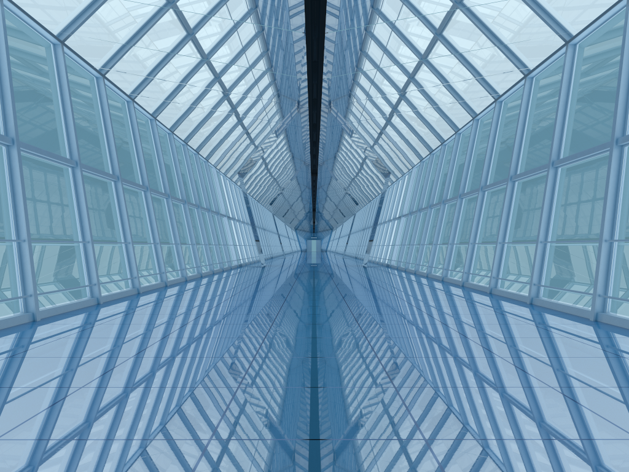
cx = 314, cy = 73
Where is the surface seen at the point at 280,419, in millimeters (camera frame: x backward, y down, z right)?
(-2731, 1814, -179)

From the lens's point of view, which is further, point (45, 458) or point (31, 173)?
point (31, 173)

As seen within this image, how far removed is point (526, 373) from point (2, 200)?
1446 inches

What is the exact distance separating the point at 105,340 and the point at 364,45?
4.83 m

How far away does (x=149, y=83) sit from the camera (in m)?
11.4

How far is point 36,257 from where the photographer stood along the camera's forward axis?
97.1ft

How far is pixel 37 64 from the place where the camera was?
127 ft

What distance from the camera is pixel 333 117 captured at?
461 inches

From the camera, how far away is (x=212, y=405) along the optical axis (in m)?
2.97

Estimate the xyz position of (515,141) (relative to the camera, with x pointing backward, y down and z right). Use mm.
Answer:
(-11114, 1448, 4286)

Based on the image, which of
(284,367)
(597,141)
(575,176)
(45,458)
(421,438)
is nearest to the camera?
(45,458)

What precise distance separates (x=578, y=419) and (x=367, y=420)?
111 centimetres

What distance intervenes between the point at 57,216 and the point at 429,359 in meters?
30.6

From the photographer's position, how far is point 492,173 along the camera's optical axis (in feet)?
95.3

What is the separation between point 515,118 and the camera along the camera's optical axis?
3309 cm

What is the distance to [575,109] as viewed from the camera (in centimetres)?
3556

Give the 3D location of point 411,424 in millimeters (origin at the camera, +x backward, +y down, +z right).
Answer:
(-2646, 1785, 495)

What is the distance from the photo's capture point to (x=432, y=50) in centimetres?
852

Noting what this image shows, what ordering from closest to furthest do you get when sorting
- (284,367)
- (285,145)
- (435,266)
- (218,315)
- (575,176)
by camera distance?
(284,367) → (218,315) → (285,145) → (435,266) → (575,176)

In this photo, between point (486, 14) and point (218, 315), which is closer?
point (218, 315)

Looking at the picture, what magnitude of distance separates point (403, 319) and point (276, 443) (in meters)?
4.47

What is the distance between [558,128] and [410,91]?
2890 mm
